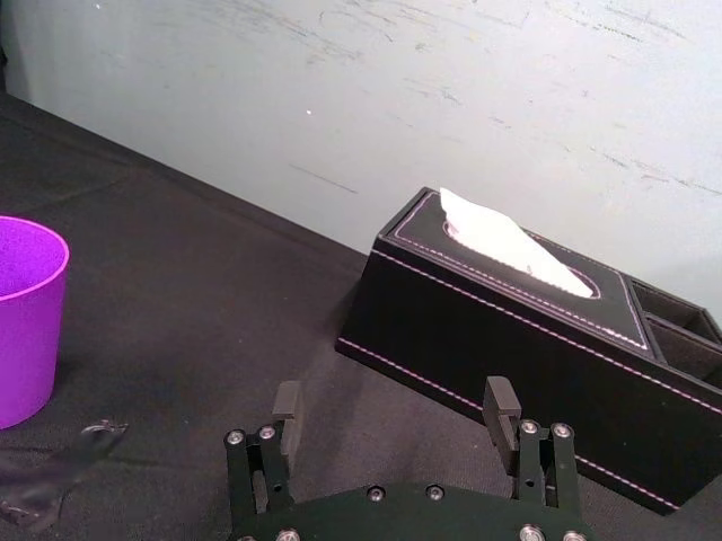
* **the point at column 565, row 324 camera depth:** 0.247m
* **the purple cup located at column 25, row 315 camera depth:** 0.170m
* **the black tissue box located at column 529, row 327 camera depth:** 0.254m
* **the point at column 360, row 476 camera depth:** 0.238m
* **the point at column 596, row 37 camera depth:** 0.510m
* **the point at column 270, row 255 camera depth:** 0.390m
